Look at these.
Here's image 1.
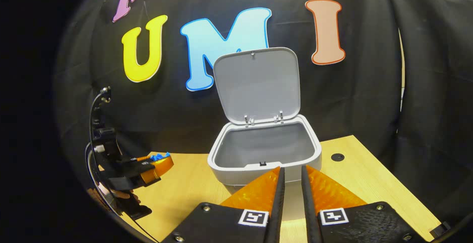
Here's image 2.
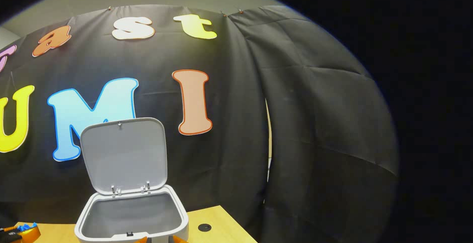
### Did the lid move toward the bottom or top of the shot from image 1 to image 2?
bottom

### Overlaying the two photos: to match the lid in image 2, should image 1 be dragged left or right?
left

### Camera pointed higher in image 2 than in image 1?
yes

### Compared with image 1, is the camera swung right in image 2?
yes

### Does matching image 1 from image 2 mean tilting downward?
yes

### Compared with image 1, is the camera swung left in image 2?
no

